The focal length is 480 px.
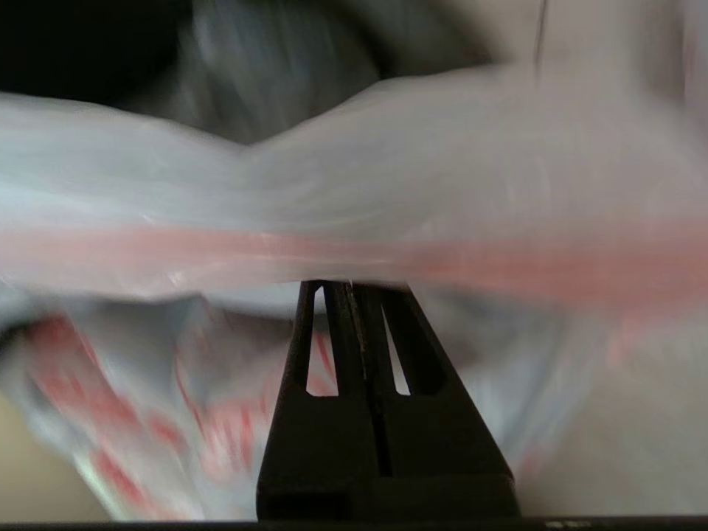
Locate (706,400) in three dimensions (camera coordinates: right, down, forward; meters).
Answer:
(0.294, 0.114, 0.420)

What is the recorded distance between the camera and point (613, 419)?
0.458m

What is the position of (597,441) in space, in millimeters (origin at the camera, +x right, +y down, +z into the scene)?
(235, 171, 477)

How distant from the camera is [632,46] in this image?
0.305m

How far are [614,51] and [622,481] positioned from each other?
1.343 feet

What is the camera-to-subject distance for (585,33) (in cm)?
30.8

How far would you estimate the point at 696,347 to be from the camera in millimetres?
399

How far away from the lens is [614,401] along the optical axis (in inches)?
17.67

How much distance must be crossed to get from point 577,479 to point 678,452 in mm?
98

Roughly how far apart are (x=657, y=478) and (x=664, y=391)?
11.1cm

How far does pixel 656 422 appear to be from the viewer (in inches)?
17.58

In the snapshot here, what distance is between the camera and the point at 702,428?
1.428ft

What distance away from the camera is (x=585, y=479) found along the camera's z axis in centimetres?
50.6

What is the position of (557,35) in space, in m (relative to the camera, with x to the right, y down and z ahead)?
(0.129, -0.147, 0.313)

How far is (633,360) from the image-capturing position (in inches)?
16.58
